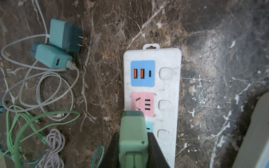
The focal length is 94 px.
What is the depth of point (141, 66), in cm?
13.1
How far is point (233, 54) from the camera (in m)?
0.131
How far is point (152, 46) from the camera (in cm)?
15.0
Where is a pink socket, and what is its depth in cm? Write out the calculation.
Pixel: (142, 102)
Opposite edges: (131, 104), (153, 104)
Apparent size = 153 - 131 = 22 px
Physical size ~ 3.3 cm
Distance from the camera = focal length * physical size / apparent size = 94 * 3.3 / 22 = 14.1 cm
